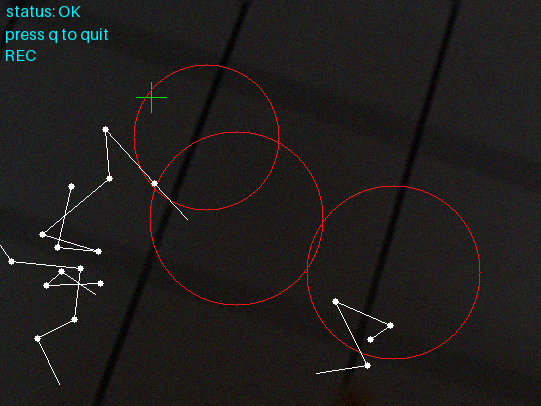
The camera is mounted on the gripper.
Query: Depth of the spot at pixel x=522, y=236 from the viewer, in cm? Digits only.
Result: 36
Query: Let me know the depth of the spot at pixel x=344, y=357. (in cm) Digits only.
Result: 34
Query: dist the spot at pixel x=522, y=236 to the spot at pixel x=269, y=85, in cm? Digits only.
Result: 14
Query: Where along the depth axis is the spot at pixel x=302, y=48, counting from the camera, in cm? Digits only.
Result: 38
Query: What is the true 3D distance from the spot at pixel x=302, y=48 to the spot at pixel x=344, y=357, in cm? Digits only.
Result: 15
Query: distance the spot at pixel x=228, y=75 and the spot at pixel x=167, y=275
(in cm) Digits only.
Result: 10
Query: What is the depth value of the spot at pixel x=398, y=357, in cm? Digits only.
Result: 34
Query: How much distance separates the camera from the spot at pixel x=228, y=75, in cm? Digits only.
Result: 38
